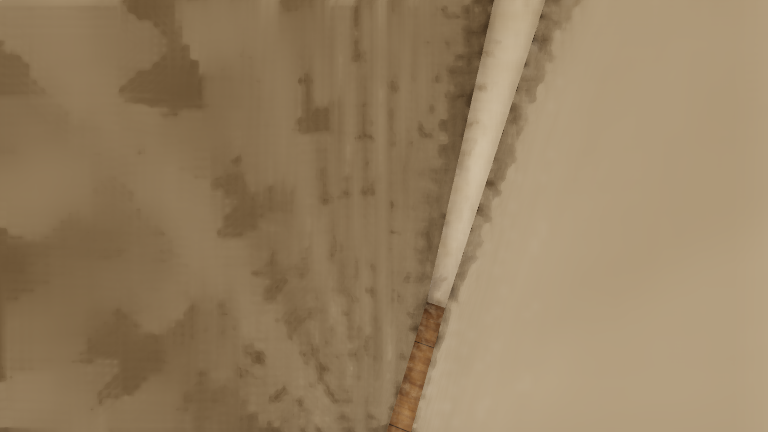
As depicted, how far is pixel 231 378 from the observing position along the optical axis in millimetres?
142

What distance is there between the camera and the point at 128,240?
0.080 meters

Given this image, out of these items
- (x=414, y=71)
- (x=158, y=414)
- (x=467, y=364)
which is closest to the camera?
(x=158, y=414)

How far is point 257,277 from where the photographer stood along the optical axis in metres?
0.140

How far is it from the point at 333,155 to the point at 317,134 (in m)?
0.024

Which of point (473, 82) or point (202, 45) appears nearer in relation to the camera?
point (202, 45)

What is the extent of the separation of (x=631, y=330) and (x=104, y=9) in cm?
10.9

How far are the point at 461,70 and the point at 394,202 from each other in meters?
0.332

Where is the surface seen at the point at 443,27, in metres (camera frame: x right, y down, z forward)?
(0.053, -0.169, 0.353)

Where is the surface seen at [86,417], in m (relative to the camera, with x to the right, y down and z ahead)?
(-0.062, 0.042, 0.083)

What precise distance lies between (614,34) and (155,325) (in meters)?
0.187

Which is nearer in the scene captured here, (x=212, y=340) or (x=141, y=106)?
(x=141, y=106)

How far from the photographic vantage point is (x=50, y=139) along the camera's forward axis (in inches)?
2.39

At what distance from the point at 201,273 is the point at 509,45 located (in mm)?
938

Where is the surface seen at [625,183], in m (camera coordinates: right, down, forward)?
(0.062, -0.008, 0.101)

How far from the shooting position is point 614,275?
92mm

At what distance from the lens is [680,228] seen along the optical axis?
70mm

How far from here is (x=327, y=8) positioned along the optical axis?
5.30 inches

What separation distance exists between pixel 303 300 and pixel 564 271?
120 millimetres

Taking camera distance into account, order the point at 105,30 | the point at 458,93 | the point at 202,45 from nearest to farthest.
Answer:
1. the point at 105,30
2. the point at 202,45
3. the point at 458,93

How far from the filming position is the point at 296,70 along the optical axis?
0.126m

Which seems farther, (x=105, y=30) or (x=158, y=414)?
(x=158, y=414)

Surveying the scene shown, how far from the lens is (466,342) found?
39.8cm
